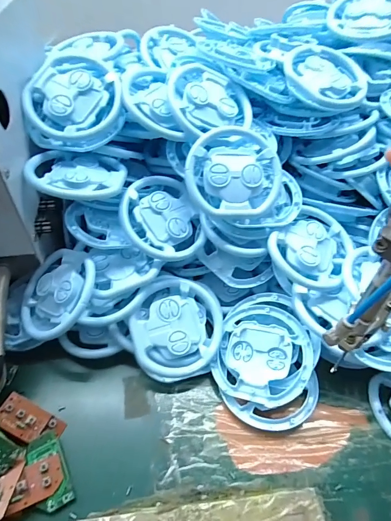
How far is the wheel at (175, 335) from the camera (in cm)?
36.1
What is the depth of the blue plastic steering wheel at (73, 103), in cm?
36.4
